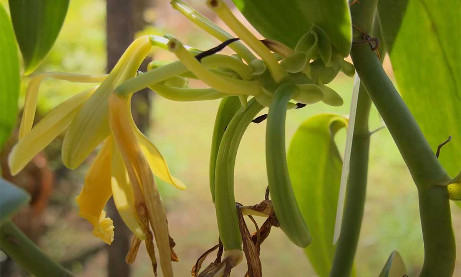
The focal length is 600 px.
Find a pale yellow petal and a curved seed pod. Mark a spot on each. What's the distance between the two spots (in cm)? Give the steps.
Pale yellow petal: pixel (99, 108), depth: about 22.5 cm
Curved seed pod: pixel (281, 170), depth: about 20.7 cm
Offset across the image: about 7.0 cm
Depth offset = 22.5 - 20.7 = 1.8 cm
Distance = sqrt(offset across the image^2 + depth offset^2) = sqrt(7.0^2 + 1.8^2) = 7.2 cm
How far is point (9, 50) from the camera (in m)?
0.30
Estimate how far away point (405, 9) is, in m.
0.30
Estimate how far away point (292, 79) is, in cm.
23.2
